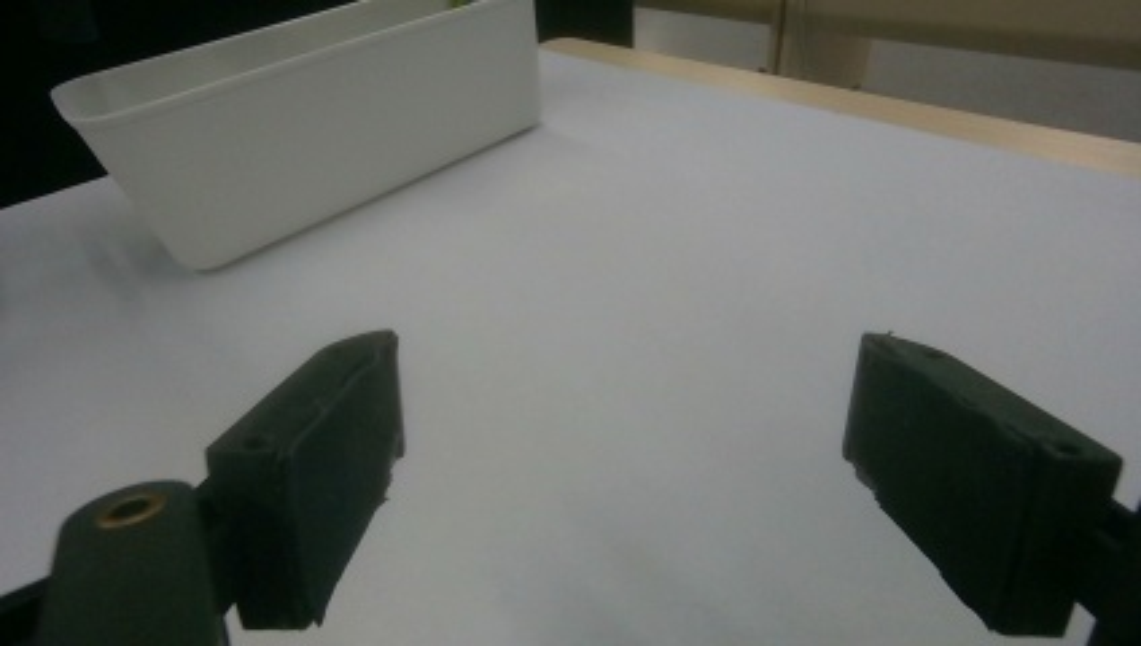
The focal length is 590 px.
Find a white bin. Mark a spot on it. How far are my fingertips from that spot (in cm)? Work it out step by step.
Where the fingertips would meet: at (615, 356), depth ≈ 11.2 cm
White bin: at (251, 130), depth ≈ 31.3 cm
Ahead = object depth - fingertip depth = 31.3 - 11.2 = 20.1 cm
Right of the fingertips ≈ -18.0 cm
Down from the fingertips ≈ -11.0 cm
Distance = √(ahead² + right² + down²) = √(20.1² + (-18.0)² + (-11.0)²) = 29.1 cm
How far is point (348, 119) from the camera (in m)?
0.343
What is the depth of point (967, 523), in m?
0.076
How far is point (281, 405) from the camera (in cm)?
7.2
